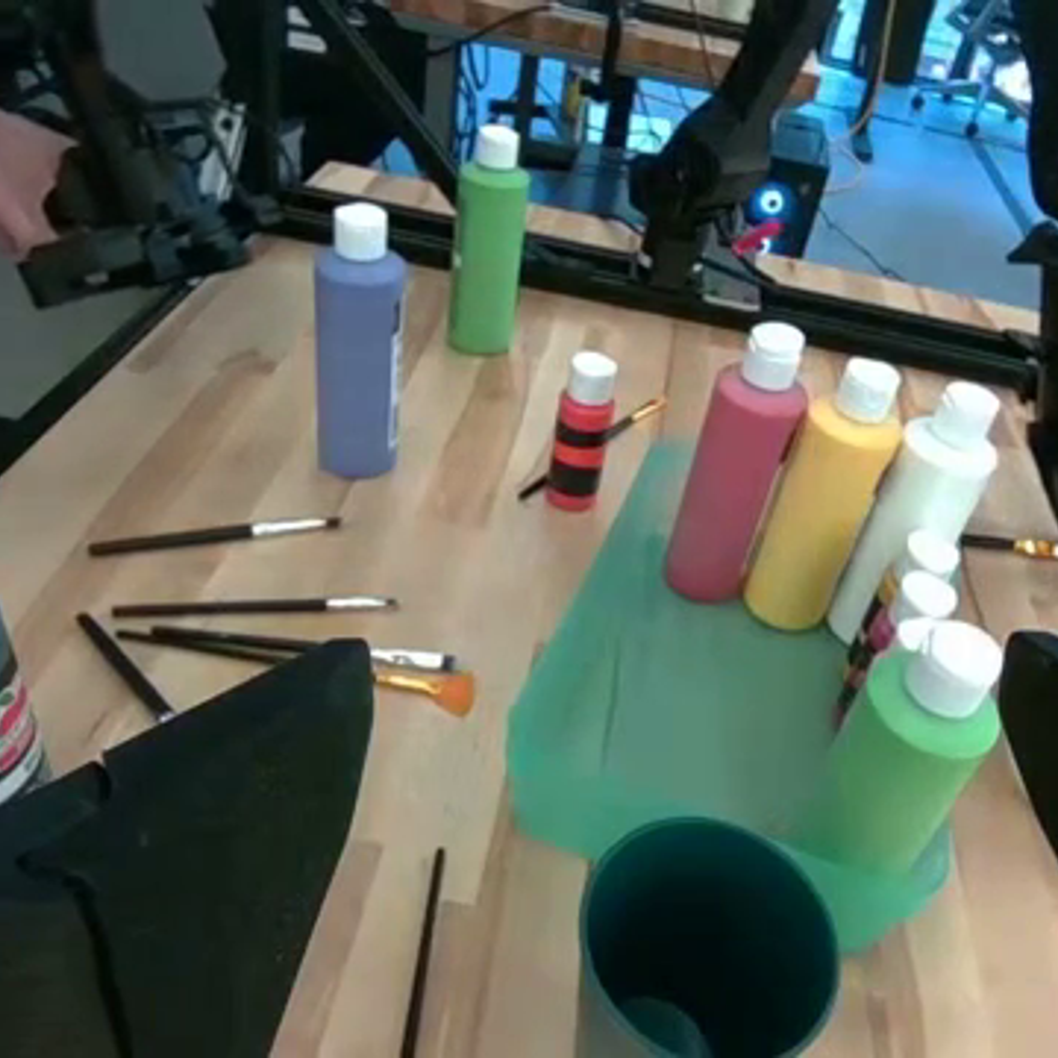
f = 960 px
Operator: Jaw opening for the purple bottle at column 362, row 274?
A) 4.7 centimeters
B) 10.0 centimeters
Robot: A
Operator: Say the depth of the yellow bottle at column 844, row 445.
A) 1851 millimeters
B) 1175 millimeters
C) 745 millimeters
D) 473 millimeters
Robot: D
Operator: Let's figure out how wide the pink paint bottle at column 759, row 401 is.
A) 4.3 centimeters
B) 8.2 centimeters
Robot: A
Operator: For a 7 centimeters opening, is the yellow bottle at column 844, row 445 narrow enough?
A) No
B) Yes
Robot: B
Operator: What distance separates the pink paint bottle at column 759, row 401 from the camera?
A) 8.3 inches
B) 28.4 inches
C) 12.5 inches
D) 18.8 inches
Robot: D
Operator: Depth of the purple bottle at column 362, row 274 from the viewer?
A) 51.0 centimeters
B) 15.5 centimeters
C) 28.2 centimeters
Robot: A
